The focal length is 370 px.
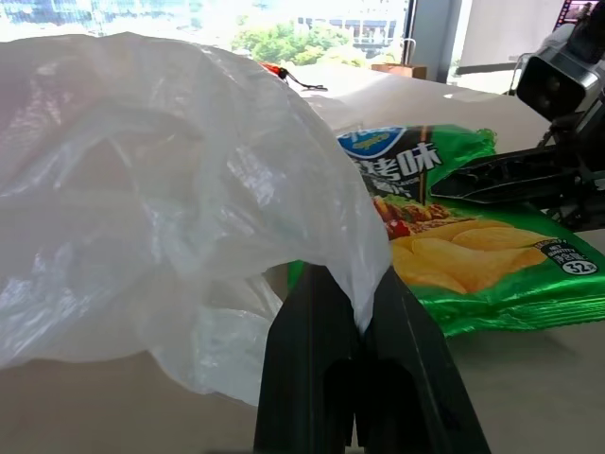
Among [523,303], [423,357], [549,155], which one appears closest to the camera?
[423,357]

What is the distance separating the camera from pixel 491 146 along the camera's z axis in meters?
0.228

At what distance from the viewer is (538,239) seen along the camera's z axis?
17.2cm

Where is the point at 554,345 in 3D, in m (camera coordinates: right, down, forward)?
(0.097, 0.045, 0.141)

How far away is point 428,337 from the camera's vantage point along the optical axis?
6.4 centimetres

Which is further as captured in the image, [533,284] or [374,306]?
[533,284]

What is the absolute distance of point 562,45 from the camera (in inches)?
7.64

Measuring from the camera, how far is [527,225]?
0.196 m

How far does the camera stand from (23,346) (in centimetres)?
13.0

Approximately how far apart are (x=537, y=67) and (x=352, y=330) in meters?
0.208

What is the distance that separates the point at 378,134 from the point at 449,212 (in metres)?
0.076

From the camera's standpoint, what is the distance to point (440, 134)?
0.756 feet

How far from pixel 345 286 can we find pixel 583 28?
210mm

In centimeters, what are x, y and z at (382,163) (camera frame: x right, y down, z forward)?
(5.0, -4.1, 23.7)

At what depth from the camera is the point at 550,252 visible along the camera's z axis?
0.163 meters

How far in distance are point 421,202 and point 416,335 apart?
0.164 meters

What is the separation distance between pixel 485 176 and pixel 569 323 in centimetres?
9.9

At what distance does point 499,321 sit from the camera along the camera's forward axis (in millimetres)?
145

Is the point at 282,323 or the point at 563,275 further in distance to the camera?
the point at 563,275

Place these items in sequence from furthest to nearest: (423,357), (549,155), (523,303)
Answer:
(549,155)
(523,303)
(423,357)

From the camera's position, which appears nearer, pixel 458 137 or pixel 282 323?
pixel 282 323

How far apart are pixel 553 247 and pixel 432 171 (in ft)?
0.272

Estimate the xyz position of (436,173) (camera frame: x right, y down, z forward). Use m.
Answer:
(0.081, -0.033, 0.228)
